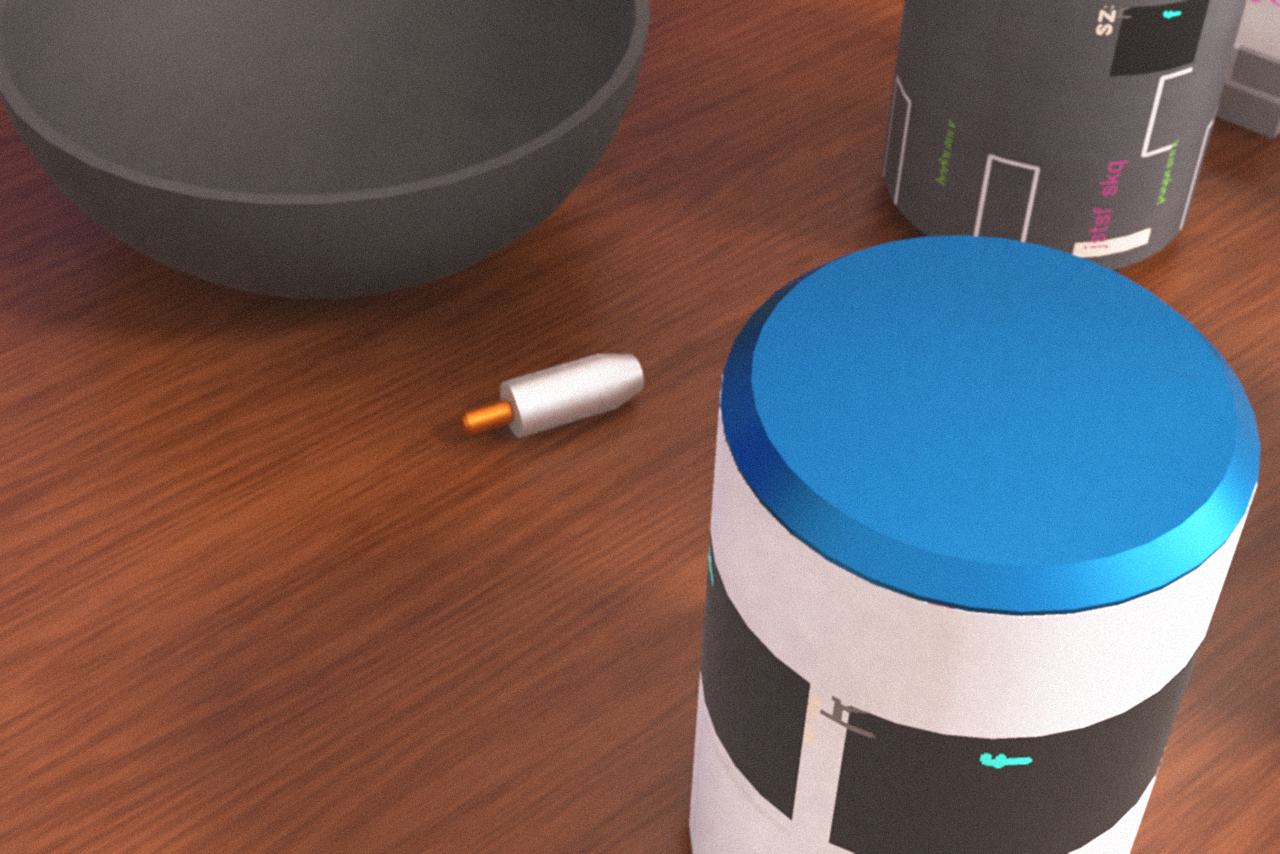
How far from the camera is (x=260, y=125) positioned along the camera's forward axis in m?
0.487

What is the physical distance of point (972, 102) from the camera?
1.406 feet

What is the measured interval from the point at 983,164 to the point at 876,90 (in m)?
0.083

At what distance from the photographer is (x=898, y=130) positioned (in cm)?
45.8

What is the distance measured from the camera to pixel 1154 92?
0.418 metres

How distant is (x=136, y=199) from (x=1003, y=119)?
7.23 inches

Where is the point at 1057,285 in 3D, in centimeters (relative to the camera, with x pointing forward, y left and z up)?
(28.5, -6.0, 2.1)

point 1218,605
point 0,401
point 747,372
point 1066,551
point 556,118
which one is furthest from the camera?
point 556,118

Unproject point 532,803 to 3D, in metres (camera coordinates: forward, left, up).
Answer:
(0.350, 0.019, -0.067)

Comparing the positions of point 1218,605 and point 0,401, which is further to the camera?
point 0,401

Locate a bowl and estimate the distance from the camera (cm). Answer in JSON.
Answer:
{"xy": [319, 127], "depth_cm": 48.8}

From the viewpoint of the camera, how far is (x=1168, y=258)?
1.528ft

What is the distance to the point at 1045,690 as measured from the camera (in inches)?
10.12

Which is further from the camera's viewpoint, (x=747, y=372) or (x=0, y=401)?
(x=0, y=401)

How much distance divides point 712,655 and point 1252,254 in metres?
0.230

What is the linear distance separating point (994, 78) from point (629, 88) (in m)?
0.078

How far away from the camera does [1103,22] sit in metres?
0.404

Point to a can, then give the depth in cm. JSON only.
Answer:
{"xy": [959, 554], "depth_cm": 24.7}

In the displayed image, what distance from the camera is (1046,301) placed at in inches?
11.12
